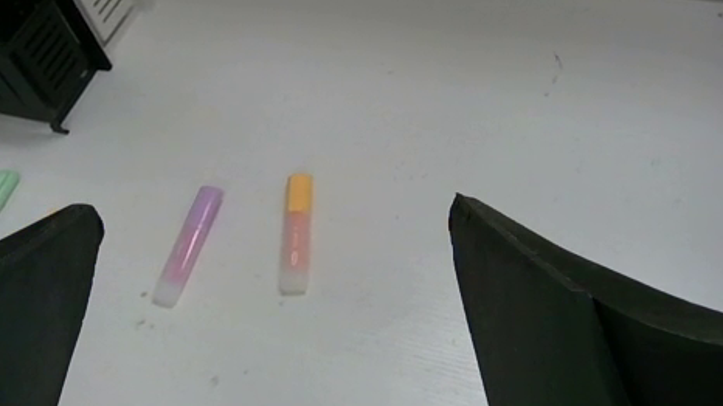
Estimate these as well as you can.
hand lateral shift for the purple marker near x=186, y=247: 3.7 inches to the left
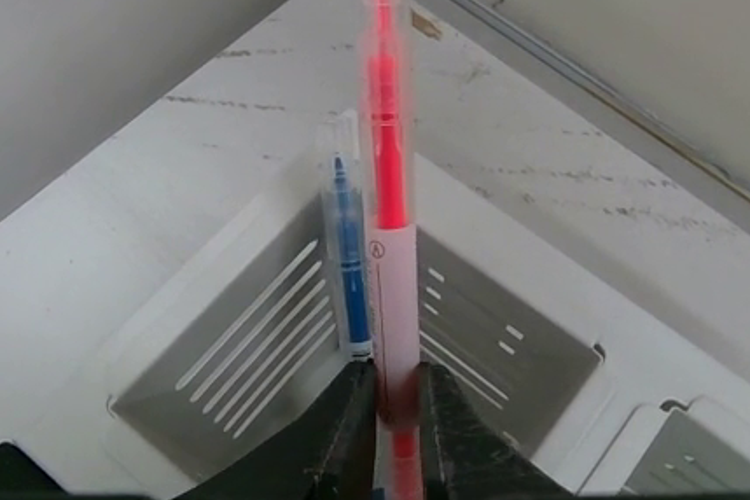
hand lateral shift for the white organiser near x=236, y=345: 1.6 inches to the left
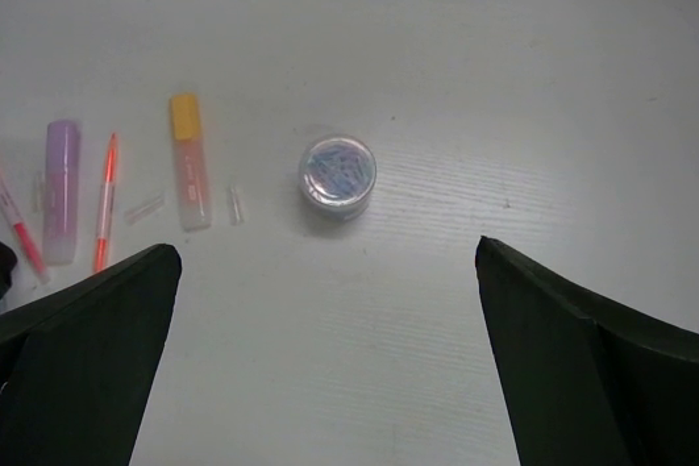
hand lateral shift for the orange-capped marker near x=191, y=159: 4.8 inches to the left
